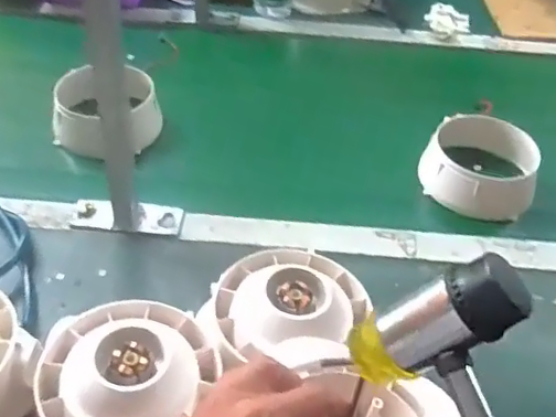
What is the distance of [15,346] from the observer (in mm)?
461

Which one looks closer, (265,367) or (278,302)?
(265,367)

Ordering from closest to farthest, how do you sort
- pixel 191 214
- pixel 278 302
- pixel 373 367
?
pixel 373 367, pixel 278 302, pixel 191 214

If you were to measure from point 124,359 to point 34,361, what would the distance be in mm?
68

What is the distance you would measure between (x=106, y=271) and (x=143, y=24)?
1.483 ft

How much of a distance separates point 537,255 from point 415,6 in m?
0.517

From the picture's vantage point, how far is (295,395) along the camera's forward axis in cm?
33.2

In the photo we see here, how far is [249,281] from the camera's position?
0.533m

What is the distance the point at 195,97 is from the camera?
37.48 inches

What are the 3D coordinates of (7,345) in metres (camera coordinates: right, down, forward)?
(-0.194, 0.098, 0.456)

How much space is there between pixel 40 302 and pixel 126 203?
0.393ft

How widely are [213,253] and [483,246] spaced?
0.278 meters

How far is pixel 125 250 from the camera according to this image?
638 millimetres

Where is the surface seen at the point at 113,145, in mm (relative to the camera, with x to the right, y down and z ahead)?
(-148, -57, 564)

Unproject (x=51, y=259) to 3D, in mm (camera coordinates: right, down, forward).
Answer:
(-213, 48, 597)

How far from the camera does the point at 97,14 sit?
467mm

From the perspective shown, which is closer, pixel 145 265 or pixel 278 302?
pixel 278 302

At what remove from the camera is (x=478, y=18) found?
1.006 metres

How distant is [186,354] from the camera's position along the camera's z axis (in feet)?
1.531

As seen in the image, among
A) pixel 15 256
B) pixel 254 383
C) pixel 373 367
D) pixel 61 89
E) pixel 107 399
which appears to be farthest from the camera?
pixel 61 89

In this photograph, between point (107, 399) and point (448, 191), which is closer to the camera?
point (107, 399)

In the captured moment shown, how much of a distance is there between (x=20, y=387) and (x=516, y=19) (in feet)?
2.932

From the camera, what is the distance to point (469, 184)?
0.669 metres
